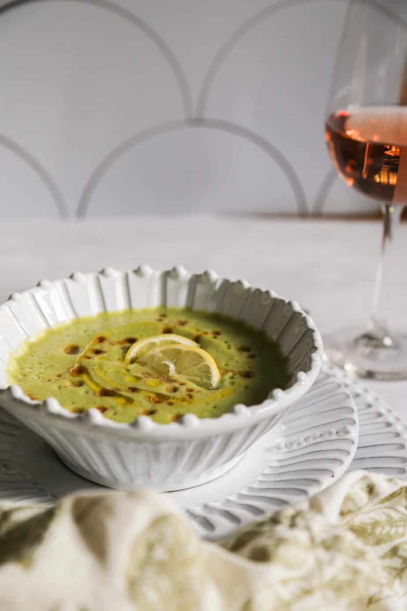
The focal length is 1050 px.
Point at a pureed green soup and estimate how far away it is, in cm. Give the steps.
Pixel: (135, 384)
Edges: (9, 366), (284, 364)
Apparent span = √((284 - 9)² + (366 - 364)²) = 275 px
True span ≈ 14.3 cm
Depth = focal length × true span / apparent span = 1050 × 14.3 / 275 = 54.6 cm
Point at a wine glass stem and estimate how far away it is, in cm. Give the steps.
Pixel: (381, 274)
Edges: (377, 338), (390, 205)
Apparent span = √((390 - 377)² + (338 - 205)²) = 134 px
True span ≈ 8.9 cm
Depth = focal length × true span / apparent span = 1050 × 8.9 / 134 = 69.7 cm
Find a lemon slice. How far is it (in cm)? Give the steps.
Pixel: (183, 363)
Edges: (145, 354), (220, 374)
Apparent span = √((220 - 145)² + (374 - 354)²) = 78 px
True span ≈ 4.0 cm
Depth = focal length × true span / apparent span = 1050 × 4.0 / 78 = 53.8 cm
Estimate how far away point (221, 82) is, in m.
0.890
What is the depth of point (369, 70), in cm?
67.1
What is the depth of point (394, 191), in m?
0.646
